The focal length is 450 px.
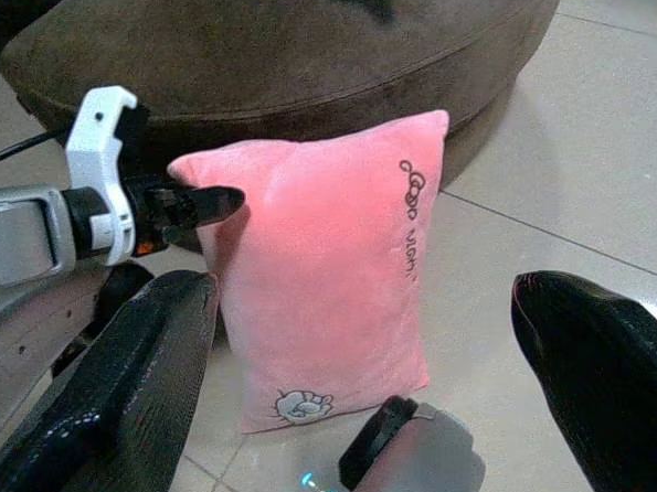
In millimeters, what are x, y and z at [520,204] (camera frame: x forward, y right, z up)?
(744, 322, 69)

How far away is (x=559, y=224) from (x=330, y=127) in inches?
18.50

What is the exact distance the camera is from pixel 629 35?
90.8cm

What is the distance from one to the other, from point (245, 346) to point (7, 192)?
0.298 m

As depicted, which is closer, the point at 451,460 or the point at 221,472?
the point at 451,460

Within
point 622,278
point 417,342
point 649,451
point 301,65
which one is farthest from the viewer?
point 622,278

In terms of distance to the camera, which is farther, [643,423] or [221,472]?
[221,472]

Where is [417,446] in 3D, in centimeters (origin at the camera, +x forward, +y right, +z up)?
(27.8, 5.6, -12.6)

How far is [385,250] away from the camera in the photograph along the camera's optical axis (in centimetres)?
44.0

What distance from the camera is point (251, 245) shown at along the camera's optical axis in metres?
0.423

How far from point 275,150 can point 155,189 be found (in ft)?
0.449

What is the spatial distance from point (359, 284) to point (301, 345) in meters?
0.098

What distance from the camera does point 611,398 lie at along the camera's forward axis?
0.229 feet

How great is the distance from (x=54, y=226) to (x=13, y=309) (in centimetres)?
8.3

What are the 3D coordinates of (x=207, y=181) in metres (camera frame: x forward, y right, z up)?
(0.403, -0.110, 0.058)

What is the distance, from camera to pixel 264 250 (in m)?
0.425

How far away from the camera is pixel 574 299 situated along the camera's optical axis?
7.9 cm

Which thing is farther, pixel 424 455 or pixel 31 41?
pixel 31 41

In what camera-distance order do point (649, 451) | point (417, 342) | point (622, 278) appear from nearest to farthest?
point (649, 451)
point (417, 342)
point (622, 278)

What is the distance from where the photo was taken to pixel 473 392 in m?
0.598

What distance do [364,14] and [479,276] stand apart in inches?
16.63

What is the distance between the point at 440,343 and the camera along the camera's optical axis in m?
0.632

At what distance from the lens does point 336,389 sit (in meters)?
0.534
